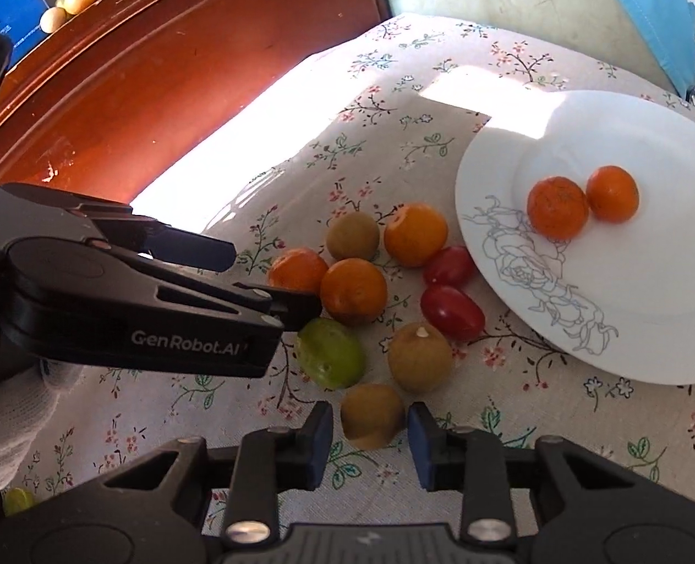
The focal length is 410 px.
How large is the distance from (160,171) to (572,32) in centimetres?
38.5

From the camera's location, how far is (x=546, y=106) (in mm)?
230

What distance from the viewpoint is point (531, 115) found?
23.0 cm

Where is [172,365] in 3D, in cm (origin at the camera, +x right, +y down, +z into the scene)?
(-5.0, 2.3, 10.8)

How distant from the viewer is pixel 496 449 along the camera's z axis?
0.081m

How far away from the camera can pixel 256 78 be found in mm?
354

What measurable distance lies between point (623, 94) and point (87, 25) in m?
0.399

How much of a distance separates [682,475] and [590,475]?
109 mm

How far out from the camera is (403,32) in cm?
35.8

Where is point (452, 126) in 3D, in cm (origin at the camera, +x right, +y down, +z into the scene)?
(7.0, -10.7, 26.0)

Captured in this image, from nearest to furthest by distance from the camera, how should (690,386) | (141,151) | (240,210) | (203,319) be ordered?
(203,319) < (690,386) < (240,210) < (141,151)

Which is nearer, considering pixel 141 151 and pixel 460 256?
pixel 460 256

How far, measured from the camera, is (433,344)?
15.8 cm

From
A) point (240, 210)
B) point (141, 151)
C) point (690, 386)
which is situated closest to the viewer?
point (690, 386)

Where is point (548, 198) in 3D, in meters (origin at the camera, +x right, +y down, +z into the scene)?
(0.095, -0.042, 0.176)

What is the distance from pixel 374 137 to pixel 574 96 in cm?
14.5

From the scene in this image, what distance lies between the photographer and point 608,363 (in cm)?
13.9

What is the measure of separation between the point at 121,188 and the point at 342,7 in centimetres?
28.3

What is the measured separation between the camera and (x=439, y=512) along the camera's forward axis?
0.139 meters

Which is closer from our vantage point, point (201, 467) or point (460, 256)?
point (201, 467)

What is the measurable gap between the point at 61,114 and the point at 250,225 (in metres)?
0.195

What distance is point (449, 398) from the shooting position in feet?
0.544
